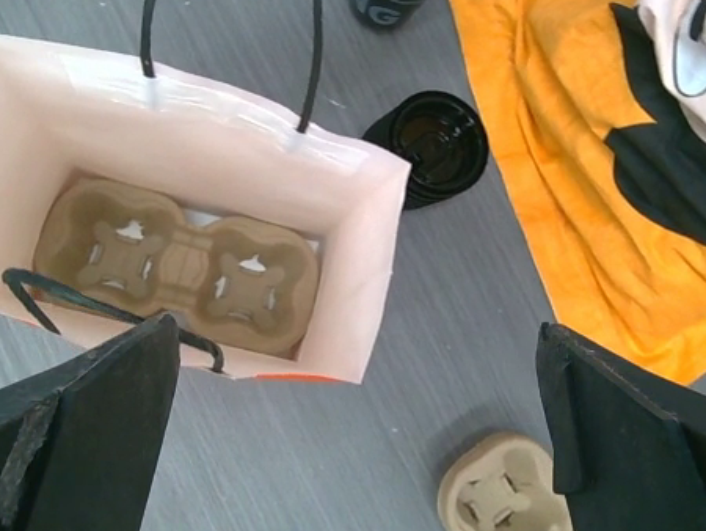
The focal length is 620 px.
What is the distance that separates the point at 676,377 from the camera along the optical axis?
2.009 ft

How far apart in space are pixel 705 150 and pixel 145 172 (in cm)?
42.1

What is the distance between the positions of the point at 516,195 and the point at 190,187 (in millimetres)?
323

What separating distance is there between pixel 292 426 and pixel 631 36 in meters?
0.423

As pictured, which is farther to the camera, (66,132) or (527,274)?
(527,274)

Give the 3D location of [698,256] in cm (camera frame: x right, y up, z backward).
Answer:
(29.8, 0.7, -52.0)

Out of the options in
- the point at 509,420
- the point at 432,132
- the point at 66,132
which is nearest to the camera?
the point at 66,132

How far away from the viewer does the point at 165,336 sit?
13.9 centimetres

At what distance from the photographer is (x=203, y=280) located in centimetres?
49.6

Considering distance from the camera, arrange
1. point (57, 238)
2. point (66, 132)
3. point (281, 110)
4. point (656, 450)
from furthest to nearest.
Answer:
1. point (57, 238)
2. point (66, 132)
3. point (281, 110)
4. point (656, 450)

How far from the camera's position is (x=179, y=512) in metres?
0.509

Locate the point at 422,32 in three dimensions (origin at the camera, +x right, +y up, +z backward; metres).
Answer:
(0.071, 0.235, -0.614)

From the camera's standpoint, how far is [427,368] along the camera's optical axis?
22.56 inches

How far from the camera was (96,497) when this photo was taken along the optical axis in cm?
10.5

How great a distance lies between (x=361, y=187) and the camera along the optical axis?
1.118ft

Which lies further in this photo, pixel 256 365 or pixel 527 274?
pixel 527 274

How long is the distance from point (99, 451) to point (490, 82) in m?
0.583

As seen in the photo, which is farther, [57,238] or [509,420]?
[509,420]

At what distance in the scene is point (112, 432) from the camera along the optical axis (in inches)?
4.36

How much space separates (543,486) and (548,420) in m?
0.432

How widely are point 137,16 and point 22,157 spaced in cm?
25.7

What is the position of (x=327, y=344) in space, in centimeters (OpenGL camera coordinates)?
(-1.5, -4.7, -36.8)

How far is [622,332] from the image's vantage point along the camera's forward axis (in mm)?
613
